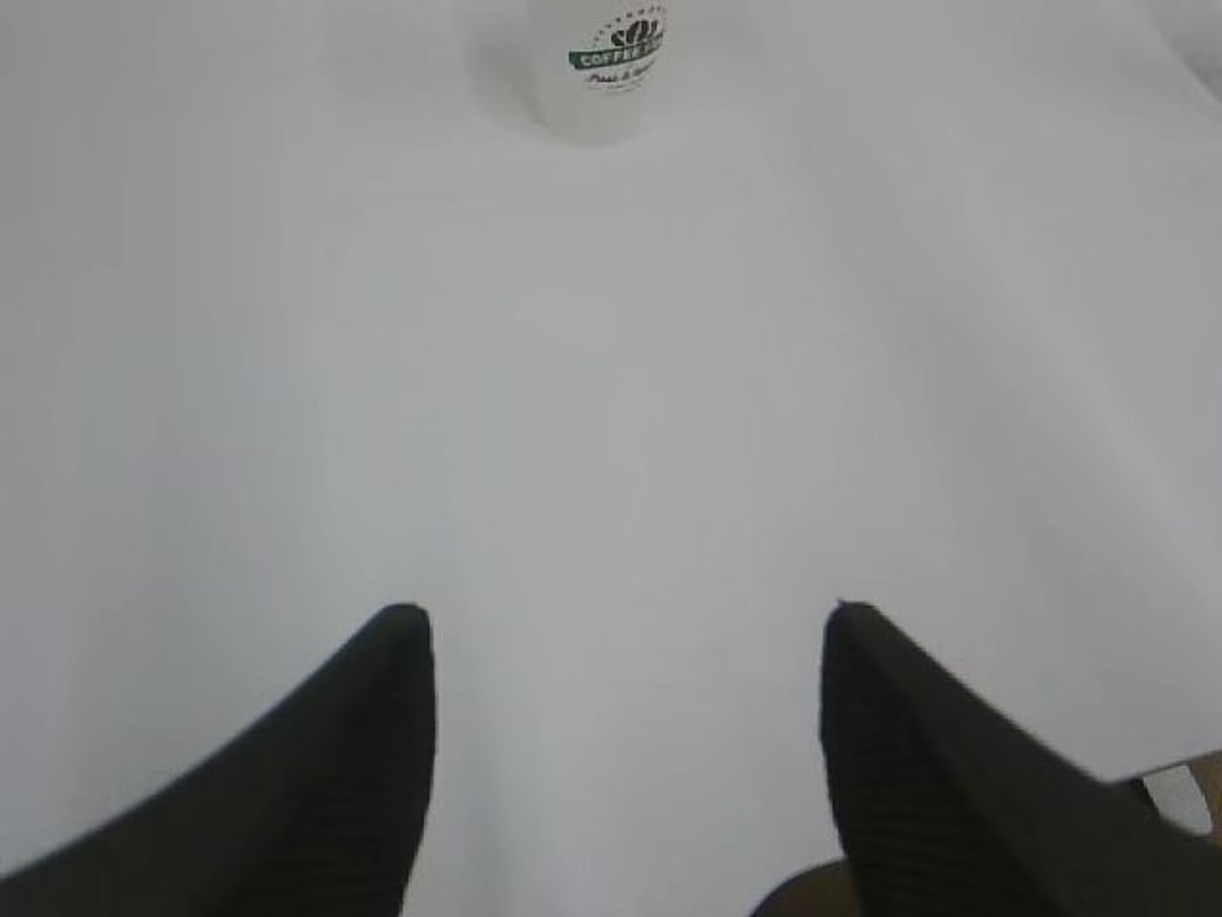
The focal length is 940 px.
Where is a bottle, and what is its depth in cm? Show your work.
Pixel: (596, 48)
Edges: (535, 72), (652, 72)
Apparent size = 652 - 535 = 117 px
Actual size ≈ 5.9 cm
Depth = focal length × actual size / apparent size = 940 × 5.9 / 117 = 47.4 cm
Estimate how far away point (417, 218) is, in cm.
47.1
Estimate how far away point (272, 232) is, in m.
0.46
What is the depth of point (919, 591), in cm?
38.0
